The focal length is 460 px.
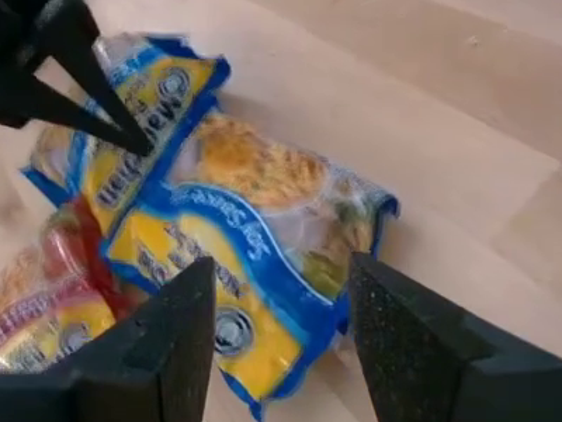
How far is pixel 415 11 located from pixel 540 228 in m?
0.139

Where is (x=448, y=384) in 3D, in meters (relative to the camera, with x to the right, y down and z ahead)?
(0.024, 0.025, 0.068)

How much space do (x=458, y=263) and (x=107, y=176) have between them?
7.97 inches

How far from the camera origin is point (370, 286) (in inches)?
3.70

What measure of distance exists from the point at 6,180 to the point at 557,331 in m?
0.403

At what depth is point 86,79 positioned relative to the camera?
22.1 centimetres

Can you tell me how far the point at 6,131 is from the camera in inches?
16.18

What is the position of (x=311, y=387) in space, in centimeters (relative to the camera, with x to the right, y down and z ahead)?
(1.3, 8.0, 21.0)

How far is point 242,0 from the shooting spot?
0.327m

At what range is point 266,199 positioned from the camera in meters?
0.217

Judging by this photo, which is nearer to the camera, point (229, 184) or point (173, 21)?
point (229, 184)

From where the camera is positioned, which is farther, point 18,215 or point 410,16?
point 18,215

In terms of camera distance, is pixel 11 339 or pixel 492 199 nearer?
pixel 492 199

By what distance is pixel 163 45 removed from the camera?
0.963 ft

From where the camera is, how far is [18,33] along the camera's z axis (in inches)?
7.97

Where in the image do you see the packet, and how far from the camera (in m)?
(253, 251), 0.207 m

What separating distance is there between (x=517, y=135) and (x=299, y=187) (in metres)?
0.101

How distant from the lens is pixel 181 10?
35.6 centimetres
